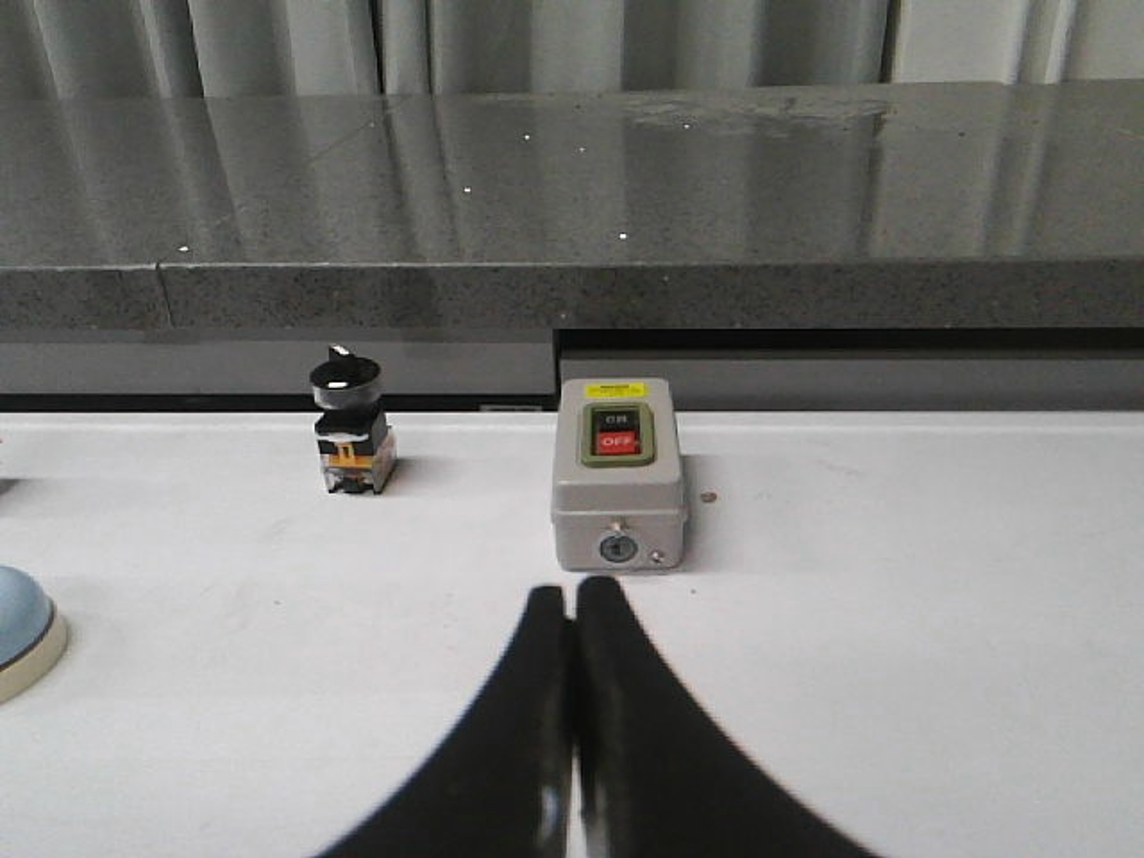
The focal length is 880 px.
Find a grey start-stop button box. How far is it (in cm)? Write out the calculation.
Pixel: (617, 469)
Endpoints: (553, 474), (681, 474)
Apparent size = 681 - 553 = 128 px
Physical size: about 5.5 cm
Distance = focal length * physical size / apparent size = 880 * 5.5 / 128 = 37.8 cm
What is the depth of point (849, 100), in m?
0.92
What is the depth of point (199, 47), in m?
1.03
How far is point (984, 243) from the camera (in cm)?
48.7
